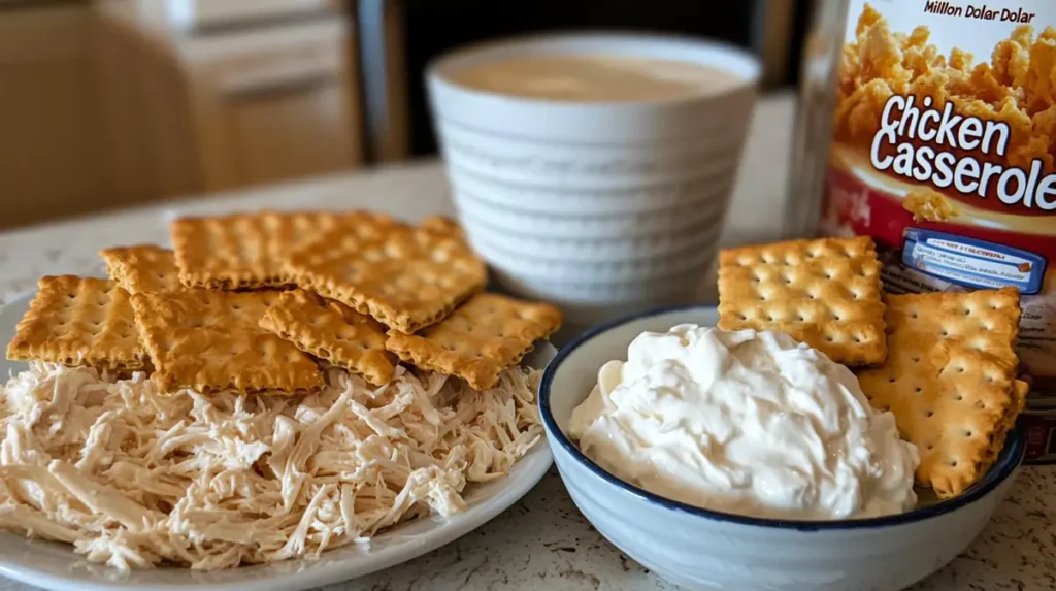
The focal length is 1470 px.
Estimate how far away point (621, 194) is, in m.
0.483
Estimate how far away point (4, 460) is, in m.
0.398
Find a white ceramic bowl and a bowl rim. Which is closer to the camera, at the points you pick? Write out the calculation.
White ceramic bowl: pixel (596, 176), depth ~ 47.9 cm
Bowl rim: pixel (746, 519), depth ~ 35.7 cm
Compare the depths: 35.7 < 47.9
Closer to the camera: bowl rim
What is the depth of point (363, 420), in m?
0.424
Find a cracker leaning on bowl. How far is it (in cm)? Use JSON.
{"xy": [952, 380], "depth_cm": 40.5}
